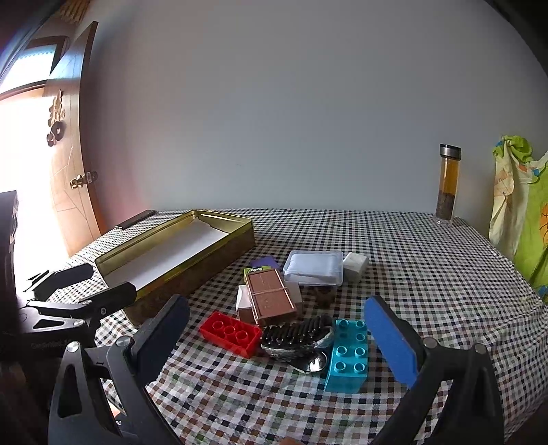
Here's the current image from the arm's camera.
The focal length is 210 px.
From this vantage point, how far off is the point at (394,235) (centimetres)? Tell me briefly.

About 42.0 cm.

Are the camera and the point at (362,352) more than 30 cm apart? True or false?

false

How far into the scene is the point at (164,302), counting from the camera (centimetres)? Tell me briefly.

25.4 cm or so.

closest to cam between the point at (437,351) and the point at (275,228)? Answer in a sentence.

The point at (437,351) sits closer.

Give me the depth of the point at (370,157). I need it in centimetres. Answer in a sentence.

Its depth is about 51.8 cm.

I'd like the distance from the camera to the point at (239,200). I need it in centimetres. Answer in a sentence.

It's roughly 67.9 cm from the lens.

